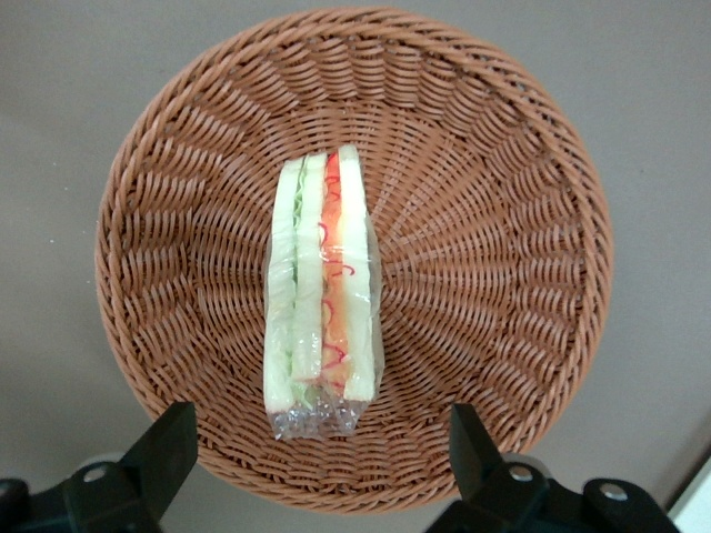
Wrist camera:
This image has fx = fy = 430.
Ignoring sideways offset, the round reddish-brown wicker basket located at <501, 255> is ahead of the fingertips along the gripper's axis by 125 mm.
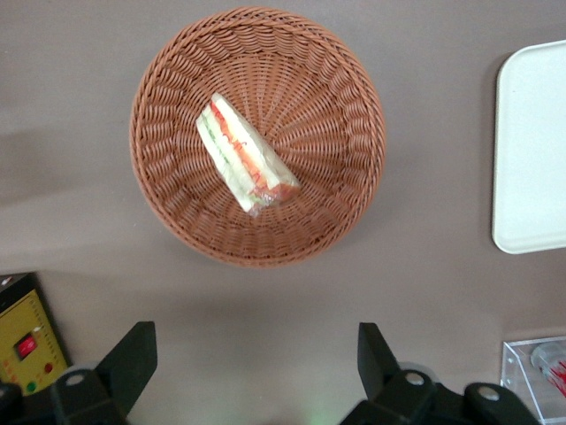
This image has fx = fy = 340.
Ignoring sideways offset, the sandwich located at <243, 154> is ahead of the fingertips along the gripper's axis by 202 mm.
